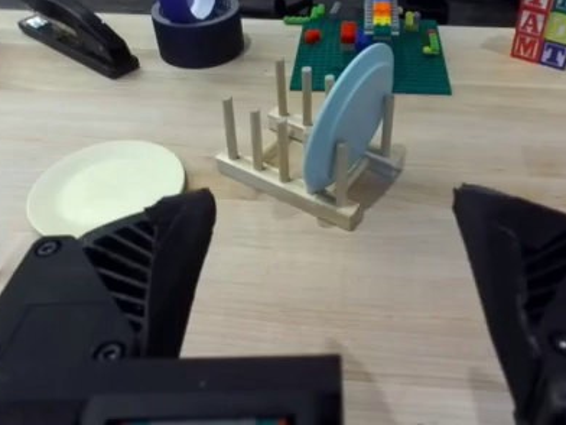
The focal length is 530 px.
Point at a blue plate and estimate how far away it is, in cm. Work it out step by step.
Location: (348, 119)
Edges: (313, 190), (385, 45)
Apparent size = √((385 − 313)² + (190 − 45)²) = 162 px
Actual size ≈ 11.0 cm
Distance from the camera = focal length × actual size ÷ apparent size = 530 × 11.0 ÷ 162 = 36.0 cm
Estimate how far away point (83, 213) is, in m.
0.393
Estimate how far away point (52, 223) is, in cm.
38.3
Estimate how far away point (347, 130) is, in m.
0.351
